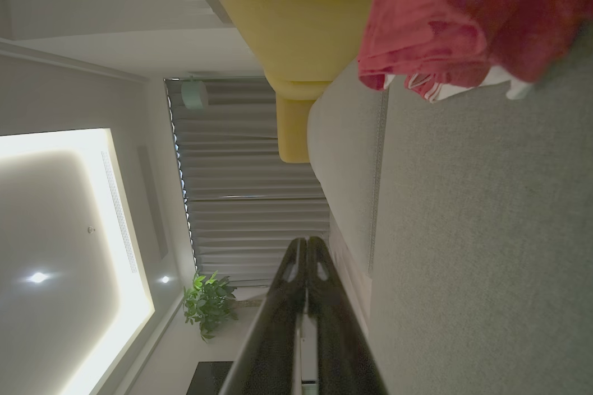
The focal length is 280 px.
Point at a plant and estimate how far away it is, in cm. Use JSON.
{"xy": [207, 308], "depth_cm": 336.3}
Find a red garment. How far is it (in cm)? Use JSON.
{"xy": [440, 40], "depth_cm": 9.8}
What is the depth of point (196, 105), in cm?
294.0
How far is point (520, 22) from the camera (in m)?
0.082
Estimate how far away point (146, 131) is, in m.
3.408
